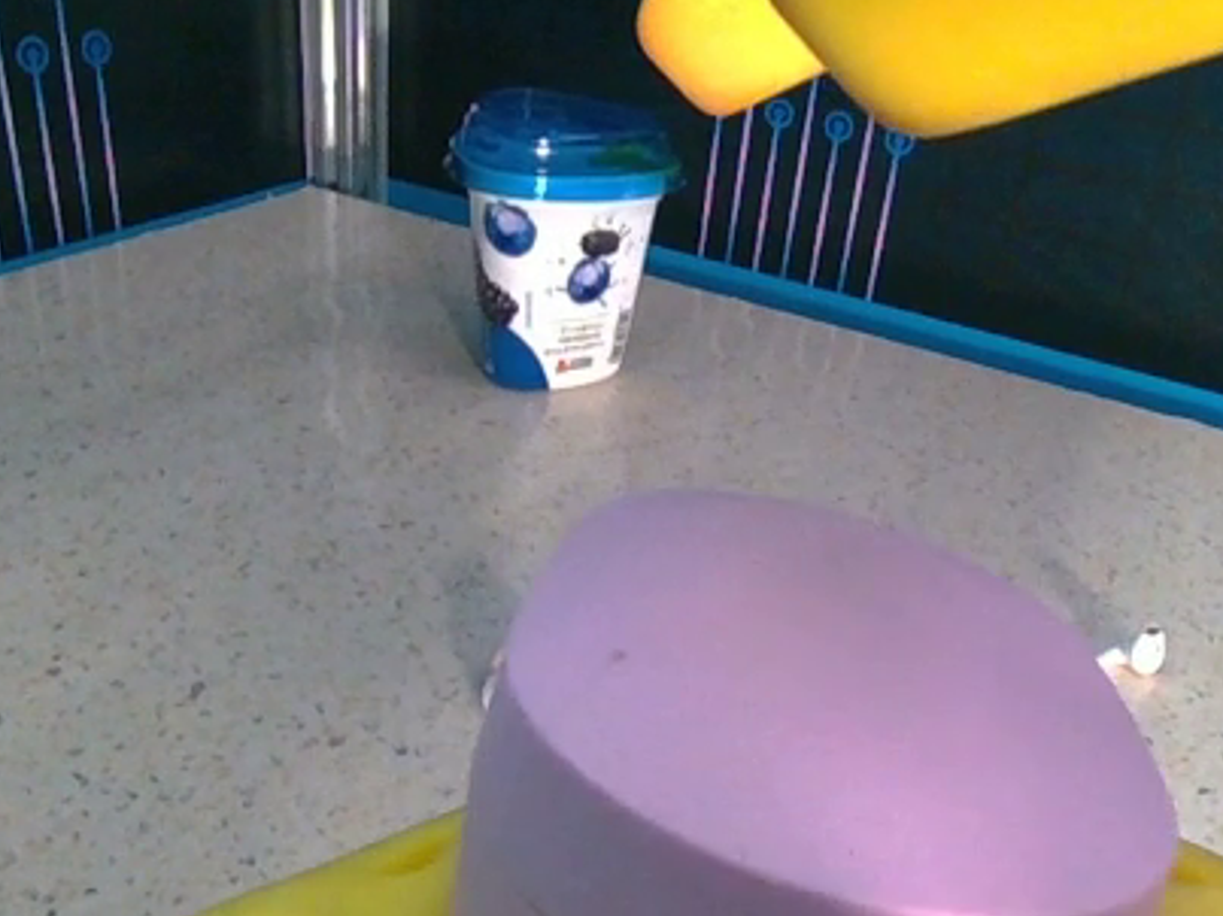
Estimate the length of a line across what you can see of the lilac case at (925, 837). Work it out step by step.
Physical span ≈ 3.7 cm
Endpoints: (462, 837), (1175, 837)
Apparent span = 1175 - 462 = 713 px
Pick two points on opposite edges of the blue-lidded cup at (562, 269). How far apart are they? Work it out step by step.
Physical span ≈ 12.3 cm
Endpoints: (562, 95), (562, 386)
Apparent span = 386 - 95 = 291 px
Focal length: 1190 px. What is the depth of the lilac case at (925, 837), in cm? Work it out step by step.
Distance from the camera = focal length * physical span / apparent span = 1190 * 3.7 / 713 = 6.2 cm
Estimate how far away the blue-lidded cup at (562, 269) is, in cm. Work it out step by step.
Distance from the camera = focal length * physical span / apparent span = 1190 * 12.3 / 291 = 50.3 cm
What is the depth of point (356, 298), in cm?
58.2
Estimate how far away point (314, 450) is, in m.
0.444
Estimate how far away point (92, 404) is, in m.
0.449
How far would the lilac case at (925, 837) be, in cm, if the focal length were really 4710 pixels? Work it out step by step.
Distance from the camera = focal length * physical span / apparent span = 4710 * 3.7 / 713 = 24.4 cm
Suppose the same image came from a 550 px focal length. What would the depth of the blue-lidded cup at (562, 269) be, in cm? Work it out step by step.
Distance from the camera = focal length * physical span / apparent span = 550 * 12.3 / 291 = 23.2 cm
